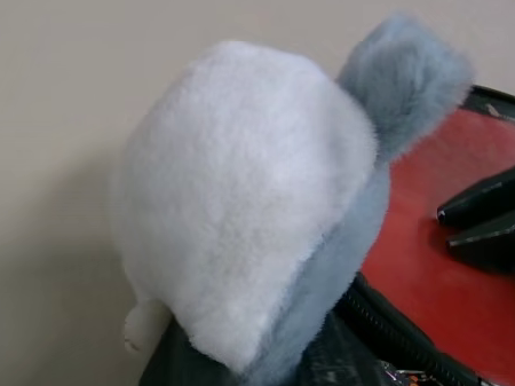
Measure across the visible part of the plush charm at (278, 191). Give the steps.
True size ≈ 4.2 cm
Endpoints: (149, 114), (370, 246)
Size in the image = √((370 - 149)² + (246 - 114)²) = 257 px
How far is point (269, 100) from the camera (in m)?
0.069
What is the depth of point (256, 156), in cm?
6.5
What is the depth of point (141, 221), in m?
0.074
